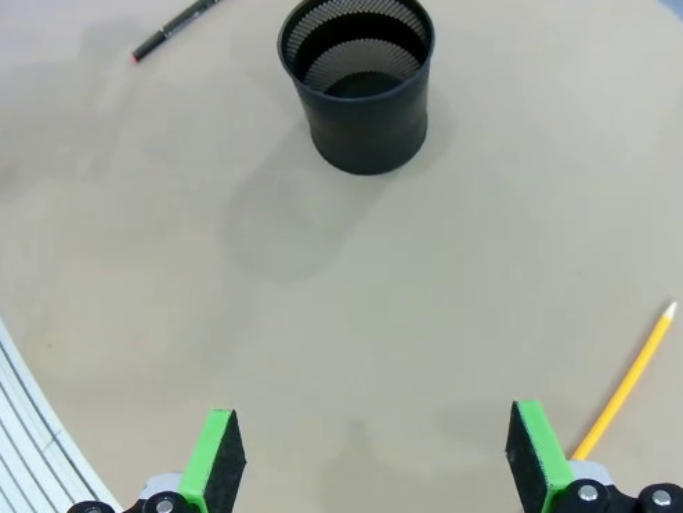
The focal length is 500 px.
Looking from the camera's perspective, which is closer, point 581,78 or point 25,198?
point 581,78

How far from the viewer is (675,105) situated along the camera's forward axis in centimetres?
32.0

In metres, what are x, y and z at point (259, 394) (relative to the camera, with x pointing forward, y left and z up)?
(0.310, 0.053, -0.088)

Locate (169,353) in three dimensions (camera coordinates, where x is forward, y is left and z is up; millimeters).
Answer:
(323, 117, -65)

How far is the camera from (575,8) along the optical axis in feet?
1.145

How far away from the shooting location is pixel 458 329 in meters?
0.304

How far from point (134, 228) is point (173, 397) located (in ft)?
0.410

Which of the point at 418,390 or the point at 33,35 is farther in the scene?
the point at 33,35

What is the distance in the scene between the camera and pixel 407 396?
0.979 feet

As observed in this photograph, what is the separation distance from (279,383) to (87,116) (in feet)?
0.903

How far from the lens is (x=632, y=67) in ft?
1.088

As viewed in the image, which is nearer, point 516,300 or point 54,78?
point 516,300

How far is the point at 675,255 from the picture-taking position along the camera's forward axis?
0.970 feet

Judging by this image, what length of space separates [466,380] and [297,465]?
0.118 meters

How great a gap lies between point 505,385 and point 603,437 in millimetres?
77

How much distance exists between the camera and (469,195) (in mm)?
323

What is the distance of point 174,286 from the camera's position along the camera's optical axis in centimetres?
33.3
